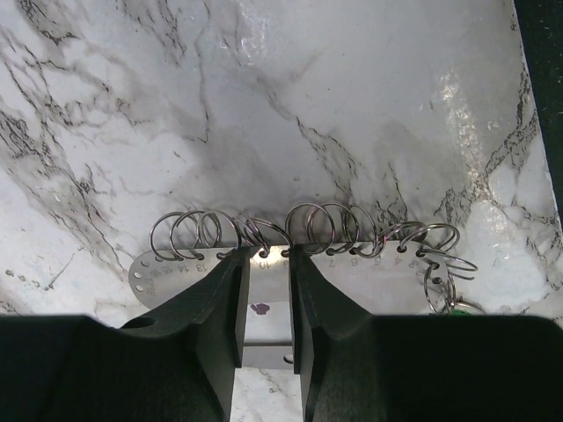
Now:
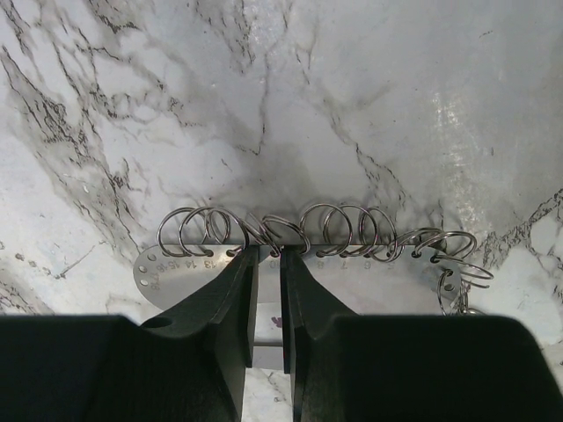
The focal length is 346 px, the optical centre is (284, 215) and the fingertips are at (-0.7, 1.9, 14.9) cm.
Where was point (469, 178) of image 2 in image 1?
[414, 135]
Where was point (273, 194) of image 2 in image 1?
[228, 179]
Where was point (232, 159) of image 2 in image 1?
[183, 150]
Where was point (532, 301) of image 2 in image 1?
[507, 257]
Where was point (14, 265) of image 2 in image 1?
[6, 281]
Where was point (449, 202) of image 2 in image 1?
[400, 163]
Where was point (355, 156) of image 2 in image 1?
[298, 129]
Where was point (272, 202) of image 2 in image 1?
[228, 187]
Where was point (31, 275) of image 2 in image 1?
[22, 290]
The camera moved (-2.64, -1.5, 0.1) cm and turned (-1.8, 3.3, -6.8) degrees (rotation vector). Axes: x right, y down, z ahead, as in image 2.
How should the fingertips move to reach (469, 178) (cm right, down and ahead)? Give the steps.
In image 1: (414, 135)
Lens distortion: small
Without the rotation = (414, 135) rotated by (1.8, -3.3, 6.8) degrees = (402, 140)
Shift in x = 402 - 469 = -67 px
Pixels from centre = 402 - 284 = 118 px
Depth = (focal length * move right - pixels from centre * move ahead) / shift = (346 * (-2.64) - 118 * 0.1) / (-67) = (-913.44 - 11.8) / (-67) = -925.24 / (-67) = 13.8 cm
Right of the camera = (x - centre x) * depth / focal length = (469 - 284) * 13.8 / 346 = 7.4 cm
Down from the camera = (y - centre y) * depth / focal length = (178 - 215) * 13.8 / 346 = -1.5 cm
From the fingertips = (right, down, depth) - fingertips = (7.4, -1.5, 13.8) - (-0.7, 1.9, 14.9) = (8.1, -3.4, -1.1) cm
Between the fingers? no
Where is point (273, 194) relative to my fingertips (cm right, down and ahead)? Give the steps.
In image 1: (228, 179)
Lens distortion: small
Without the rotation = (228, 179) rotated by (1.8, -3.3, 6.8) degrees = (213, 160)
Shift in x = 213 - 273 = -60 px
Pixels from centre = 213 - 284 = -71 px
Depth = (focal length * move right - pixels from centre * move ahead) / shift = (346 * (-2.64) - (-71) * 0.1) / (-60) = (-913.44 - (-7.1)) / (-60) = -906.34 / (-60) = 15.1 cm
Right of the camera = (x - centre x) * depth / focal length = (273 - 284) * 15.1 / 346 = -0.5 cm
Down from the camera = (y - centre y) * depth / focal length = (194 - 215) * 15.1 / 346 = -0.9 cm
From the fingertips = (right, down, depth) - fingertips = (-0.5, -0.9, 15.1) - (-0.7, 1.9, 14.9) = (0.2, -2.8, 0.2) cm
Between the fingers? no
